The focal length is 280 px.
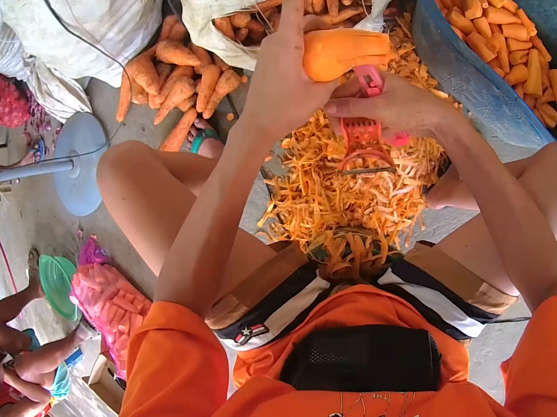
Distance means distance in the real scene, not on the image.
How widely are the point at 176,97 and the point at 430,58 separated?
2.322 ft

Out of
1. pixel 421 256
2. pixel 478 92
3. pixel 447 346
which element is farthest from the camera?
pixel 478 92

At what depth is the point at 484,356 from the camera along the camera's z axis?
735 millimetres

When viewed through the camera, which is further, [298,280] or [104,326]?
[104,326]

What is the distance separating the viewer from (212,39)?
59.9cm

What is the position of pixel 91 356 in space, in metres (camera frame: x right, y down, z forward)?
(-1.100, 0.822, 1.185)

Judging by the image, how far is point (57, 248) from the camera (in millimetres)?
1115

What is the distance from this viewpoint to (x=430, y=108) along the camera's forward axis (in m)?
0.245

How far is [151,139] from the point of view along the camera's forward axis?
34.18 inches

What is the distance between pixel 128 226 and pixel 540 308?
0.505 meters

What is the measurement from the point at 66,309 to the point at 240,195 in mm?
1495

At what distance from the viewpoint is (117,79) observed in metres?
0.830

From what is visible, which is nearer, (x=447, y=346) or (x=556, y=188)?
(x=556, y=188)

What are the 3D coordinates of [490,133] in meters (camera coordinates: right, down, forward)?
(0.631, -0.233, 0.651)

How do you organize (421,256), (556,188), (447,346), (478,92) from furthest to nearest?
(478,92) → (421,256) → (447,346) → (556,188)

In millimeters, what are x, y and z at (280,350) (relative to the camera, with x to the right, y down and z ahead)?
(0, 203, 369)

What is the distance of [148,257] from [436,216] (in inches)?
29.59

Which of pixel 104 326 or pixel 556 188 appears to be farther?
pixel 104 326

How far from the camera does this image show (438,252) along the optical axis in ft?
1.227

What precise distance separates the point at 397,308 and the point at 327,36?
0.347 metres

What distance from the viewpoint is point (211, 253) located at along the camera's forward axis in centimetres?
29.1

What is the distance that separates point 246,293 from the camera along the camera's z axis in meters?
0.378

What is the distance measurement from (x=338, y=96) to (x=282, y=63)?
9.5cm
